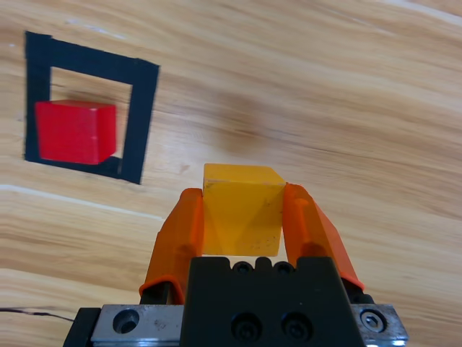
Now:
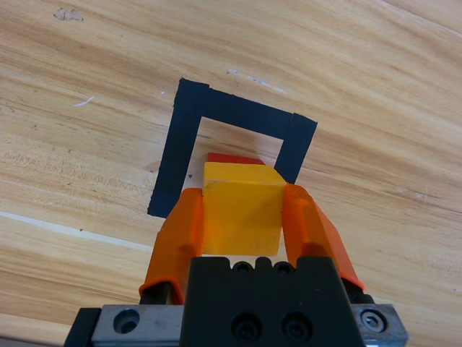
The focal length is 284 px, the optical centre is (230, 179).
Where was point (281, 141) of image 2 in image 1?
[130, 86]
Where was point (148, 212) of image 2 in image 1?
[25, 158]
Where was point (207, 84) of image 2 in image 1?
[50, 35]
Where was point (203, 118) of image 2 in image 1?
[53, 68]
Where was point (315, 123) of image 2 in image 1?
[158, 66]
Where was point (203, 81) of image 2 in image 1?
[46, 32]
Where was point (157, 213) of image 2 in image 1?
[32, 159]
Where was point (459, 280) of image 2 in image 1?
[336, 219]
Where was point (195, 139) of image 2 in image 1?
[49, 88]
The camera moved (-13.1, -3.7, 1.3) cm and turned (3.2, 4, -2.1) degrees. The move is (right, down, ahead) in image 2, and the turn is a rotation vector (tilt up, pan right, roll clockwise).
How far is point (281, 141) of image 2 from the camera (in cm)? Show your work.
Match in image 1: (130, 86)
Lens distortion: small
Without the rotation = (130, 86) rotated by (-3.2, -4, 2.1) degrees = (112, 97)
Disparity in x = 112 - 281 = -169 px
Pixels from centre = 112 - 230 = -118 px
Depth = (focal length * move right - pixels from centre * move ahead) / disparity = (284 * (-13.1) - (-118) * 1.3) / (-169) = (-3720.4 - (-153.4)) / (-169) = -3567 / (-169) = 21.1 cm
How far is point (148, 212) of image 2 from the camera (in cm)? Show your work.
Match in image 1: (25, 158)
Lens distortion: small
Without the rotation = (25, 158) rotated by (-3.2, -4, 2.1) degrees = (-5, 165)
Disparity in x = -5 - 148 = -153 px
Pixels from centre = -5 - 230 = -235 px
Depth = (focal length * move right - pixels from centre * move ahead) / disparity = (284 * (-13.1) - (-235) * 1.3) / (-153) = (-3720.4 - (-305.5)) / (-153) = -3414.9 / (-153) = 22.3 cm
